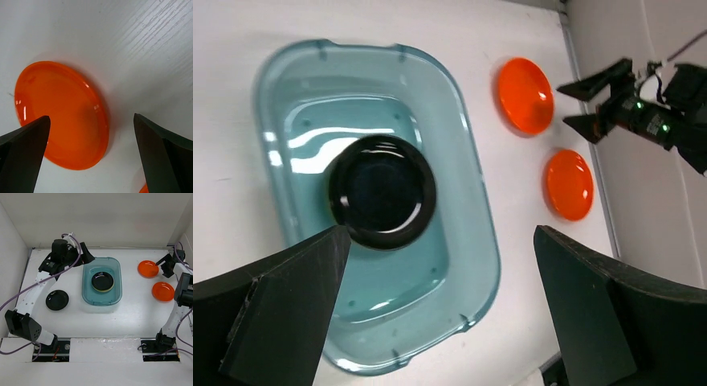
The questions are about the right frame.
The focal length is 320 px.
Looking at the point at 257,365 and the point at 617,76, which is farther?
the point at 617,76

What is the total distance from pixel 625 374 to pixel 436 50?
1.719 ft

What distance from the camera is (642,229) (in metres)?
0.743

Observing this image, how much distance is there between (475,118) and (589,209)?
32.3 cm

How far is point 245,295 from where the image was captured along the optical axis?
77 millimetres

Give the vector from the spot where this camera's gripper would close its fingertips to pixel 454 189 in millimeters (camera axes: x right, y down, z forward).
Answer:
(9, -29, 336)

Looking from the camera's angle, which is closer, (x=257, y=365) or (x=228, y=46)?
(x=257, y=365)

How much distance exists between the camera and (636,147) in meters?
0.713

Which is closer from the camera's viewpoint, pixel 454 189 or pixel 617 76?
pixel 454 189

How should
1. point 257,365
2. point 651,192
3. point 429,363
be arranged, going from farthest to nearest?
1. point 651,192
2. point 429,363
3. point 257,365

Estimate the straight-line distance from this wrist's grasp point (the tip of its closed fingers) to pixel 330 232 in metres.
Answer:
0.049

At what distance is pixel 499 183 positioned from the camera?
558 mm

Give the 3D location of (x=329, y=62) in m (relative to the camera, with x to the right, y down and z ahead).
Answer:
(-0.137, -0.152, 0.350)

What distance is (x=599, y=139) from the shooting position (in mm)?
588

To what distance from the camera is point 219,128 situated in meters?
0.338

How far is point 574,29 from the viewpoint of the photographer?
0.763 meters

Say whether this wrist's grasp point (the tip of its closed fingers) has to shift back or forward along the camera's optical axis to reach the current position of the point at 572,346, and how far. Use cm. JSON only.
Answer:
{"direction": "back", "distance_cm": 4.3}

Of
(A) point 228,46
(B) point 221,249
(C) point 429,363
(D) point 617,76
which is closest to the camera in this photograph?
(B) point 221,249

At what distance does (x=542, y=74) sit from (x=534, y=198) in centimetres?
25.2

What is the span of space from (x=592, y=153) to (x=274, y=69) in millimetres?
684

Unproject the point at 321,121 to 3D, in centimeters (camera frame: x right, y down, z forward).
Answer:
(-16.6, -9.7, 39.9)

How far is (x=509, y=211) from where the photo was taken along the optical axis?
1.849ft

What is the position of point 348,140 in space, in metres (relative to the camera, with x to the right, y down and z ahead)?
(-0.138, -0.076, 0.416)

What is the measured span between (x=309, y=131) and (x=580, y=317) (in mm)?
383

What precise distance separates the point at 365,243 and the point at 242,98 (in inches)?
8.52

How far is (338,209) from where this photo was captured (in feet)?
1.170

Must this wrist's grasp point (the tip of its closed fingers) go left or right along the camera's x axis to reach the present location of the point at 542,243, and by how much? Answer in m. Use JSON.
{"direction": "right", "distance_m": 0.047}
